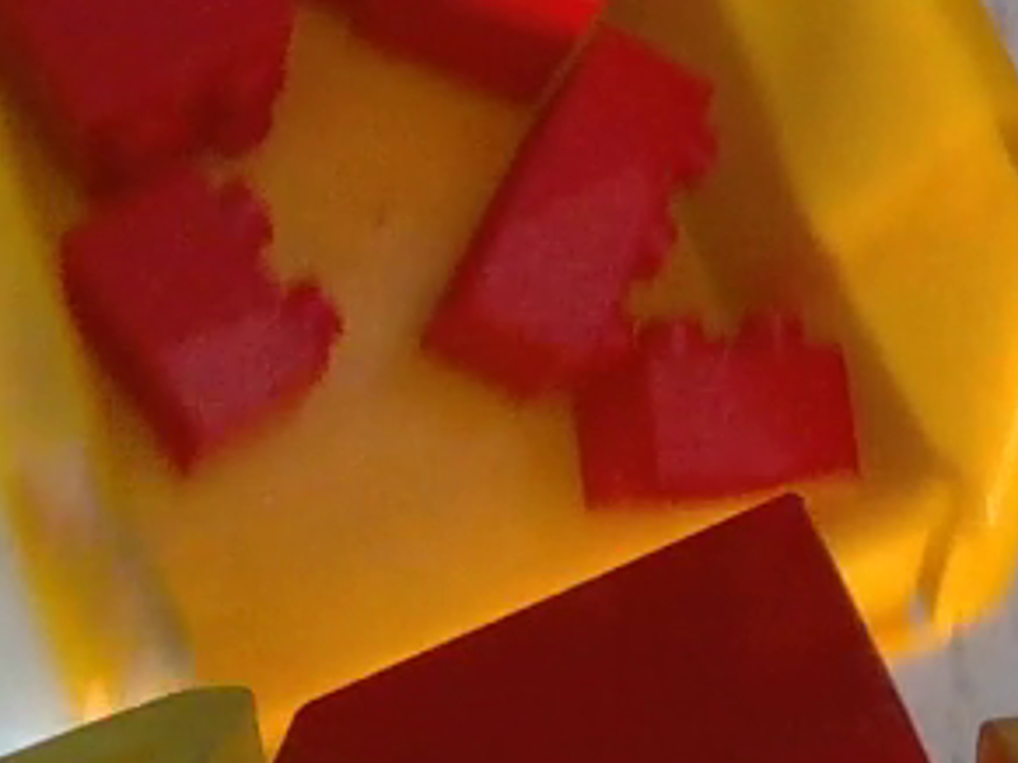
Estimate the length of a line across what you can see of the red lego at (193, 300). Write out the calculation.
Physical size ≈ 3.2 cm
Opposite edges: (123, 200), (270, 410)
Apparent size = √((270 - 123)² + (410 - 200)²) = 256 px
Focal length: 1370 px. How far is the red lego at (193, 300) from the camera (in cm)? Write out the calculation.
Depth = focal length · physical size / apparent size = 1370 · 3.2 / 256 = 17.1 cm
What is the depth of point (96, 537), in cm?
11.7
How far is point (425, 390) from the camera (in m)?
0.207
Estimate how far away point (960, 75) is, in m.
0.162
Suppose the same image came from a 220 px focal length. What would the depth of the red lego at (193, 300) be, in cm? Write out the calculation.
Depth = focal length · physical size / apparent size = 220 · 3.2 / 256 = 2.8 cm
